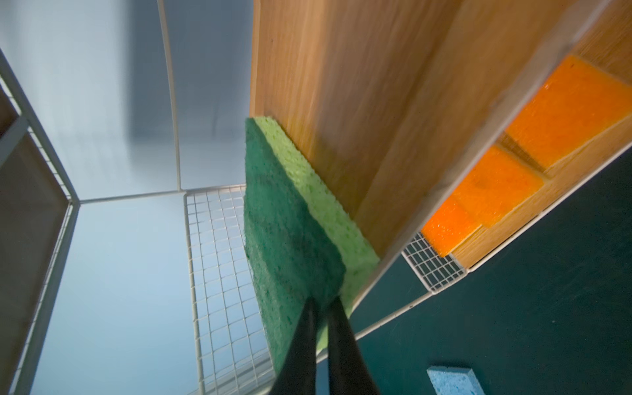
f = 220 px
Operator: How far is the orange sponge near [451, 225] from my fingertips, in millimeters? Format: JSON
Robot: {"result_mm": 250}
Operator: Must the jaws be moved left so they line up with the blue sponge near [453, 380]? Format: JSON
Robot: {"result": false}
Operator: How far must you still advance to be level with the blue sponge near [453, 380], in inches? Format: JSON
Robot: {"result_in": 4.3}
